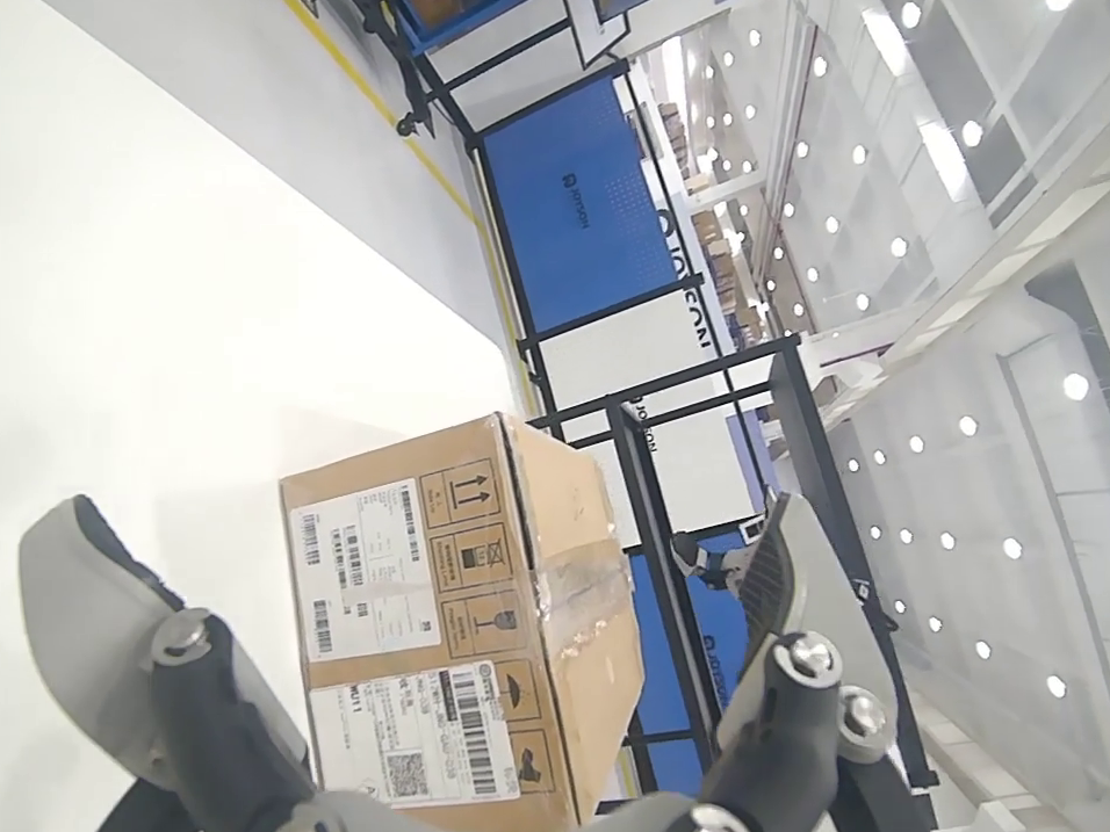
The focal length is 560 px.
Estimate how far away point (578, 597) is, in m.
0.381
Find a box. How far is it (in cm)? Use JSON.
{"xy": [460, 566], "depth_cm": 32.4}
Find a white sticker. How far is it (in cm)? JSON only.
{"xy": [361, 566], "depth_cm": 34.7}
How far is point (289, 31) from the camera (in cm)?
186.3
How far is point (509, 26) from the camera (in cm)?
298.6
